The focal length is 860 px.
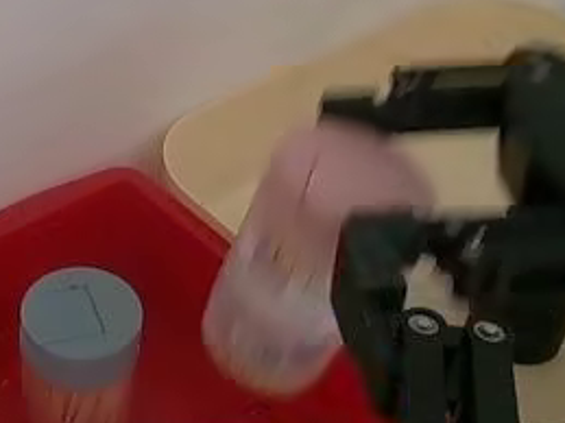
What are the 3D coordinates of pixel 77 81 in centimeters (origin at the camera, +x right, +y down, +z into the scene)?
(-9.7, -6.2, 40.0)

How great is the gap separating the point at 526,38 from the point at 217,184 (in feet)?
0.86

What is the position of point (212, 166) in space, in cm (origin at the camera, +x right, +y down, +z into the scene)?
(-4.1, -2.6, 50.0)

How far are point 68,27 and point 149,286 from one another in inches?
5.69

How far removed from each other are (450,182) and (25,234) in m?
0.30

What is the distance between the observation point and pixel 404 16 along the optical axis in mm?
596

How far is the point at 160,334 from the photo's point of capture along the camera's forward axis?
17.46 inches

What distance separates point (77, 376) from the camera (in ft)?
1.09

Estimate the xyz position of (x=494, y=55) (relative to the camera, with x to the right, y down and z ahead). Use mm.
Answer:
(150, -113, 651)

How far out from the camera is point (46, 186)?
0.42 m

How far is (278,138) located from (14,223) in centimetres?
19.5

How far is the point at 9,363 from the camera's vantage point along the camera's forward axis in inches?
16.30

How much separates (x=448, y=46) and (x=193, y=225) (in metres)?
0.30

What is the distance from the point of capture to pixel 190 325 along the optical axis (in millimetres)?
437

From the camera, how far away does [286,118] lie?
53.6cm

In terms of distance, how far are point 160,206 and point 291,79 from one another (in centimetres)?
14.3

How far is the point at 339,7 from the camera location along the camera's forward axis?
0.53 meters

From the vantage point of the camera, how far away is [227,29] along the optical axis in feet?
1.52
